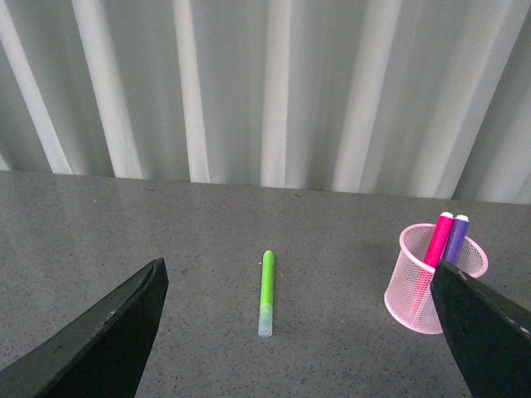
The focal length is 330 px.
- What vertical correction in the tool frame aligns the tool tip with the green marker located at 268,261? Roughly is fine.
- Shift 0.23 meters down.
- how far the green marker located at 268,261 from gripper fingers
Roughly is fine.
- 0.37 meters away.
